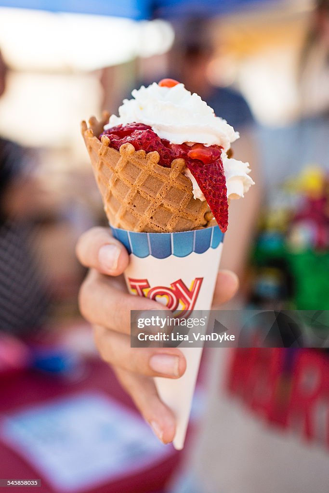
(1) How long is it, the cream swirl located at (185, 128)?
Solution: 8.2cm
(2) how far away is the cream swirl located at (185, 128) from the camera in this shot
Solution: 30.2cm
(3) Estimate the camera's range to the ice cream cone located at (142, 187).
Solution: 31.7cm
